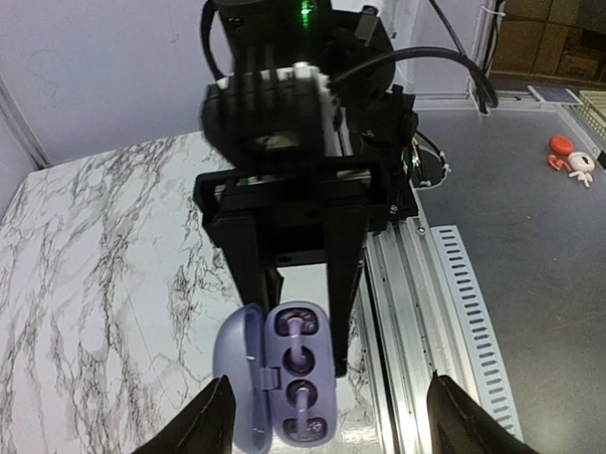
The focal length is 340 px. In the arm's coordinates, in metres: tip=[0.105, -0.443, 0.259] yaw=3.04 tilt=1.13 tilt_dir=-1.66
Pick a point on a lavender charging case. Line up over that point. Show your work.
Lavender charging case: pixel (275, 388)
Going straight down, the gripper lands at: (333, 411)
Gap right in the image ≈ -0.023 m
Gap up in the image ≈ 0.010 m
Image right, in the arm's axes = (cos(yaw), sin(yaw)) = (cos(3.04), sin(3.04)) = (-0.995, 0.101)
Image up, in the arm's axes = (-sin(yaw), cos(yaw)) = (-0.101, -0.995)
Move = gap right × image right + gap up × image up = -0.023 × (-0.995, 0.101) + 0.010 × (-0.101, -0.995) = (0.022, -0.012) m
Target = tip + move = (0.105, -0.443) + (0.022, -0.012) = (0.127, -0.455) m
Length of the move = √(0.022² + (-0.012)²) = 0.025 m
Lined up to begin with (within 0.02 m)? 0.025 ≥ 0.02, so no
